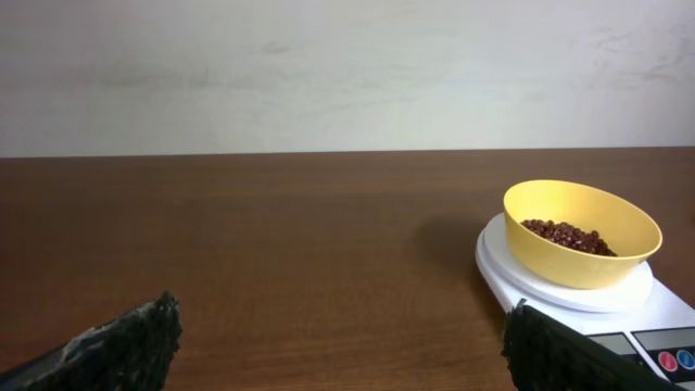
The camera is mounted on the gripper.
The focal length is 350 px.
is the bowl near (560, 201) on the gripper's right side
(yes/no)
yes
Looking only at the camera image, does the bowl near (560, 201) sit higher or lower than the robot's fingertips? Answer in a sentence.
The bowl near (560, 201) is higher in the camera image.
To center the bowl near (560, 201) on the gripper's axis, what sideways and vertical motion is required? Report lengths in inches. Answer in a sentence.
The in-plane displacement from the gripper axis to the bowl near (560, 201) amounts to 8.6 in to the right and 3.6 in down.
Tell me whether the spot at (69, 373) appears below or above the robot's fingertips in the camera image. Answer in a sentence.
In the camera image, the spot at (69, 373) is below the robot's fingertips.
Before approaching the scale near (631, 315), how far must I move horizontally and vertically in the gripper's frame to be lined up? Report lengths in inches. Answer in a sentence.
In the gripper's own frame, pointing the fingers straight at the scale near (631, 315) calls for a shift of 9.2 in to the right and 5.6 in down.
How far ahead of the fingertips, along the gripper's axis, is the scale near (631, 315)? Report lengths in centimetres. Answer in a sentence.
The gripper's remaining advance to be level with the scale near (631, 315) is 14.5 cm.
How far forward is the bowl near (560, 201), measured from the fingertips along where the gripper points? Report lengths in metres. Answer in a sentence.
The remaining forward travel before the fingers are even with the bowl near (560, 201) is 0.249 m.
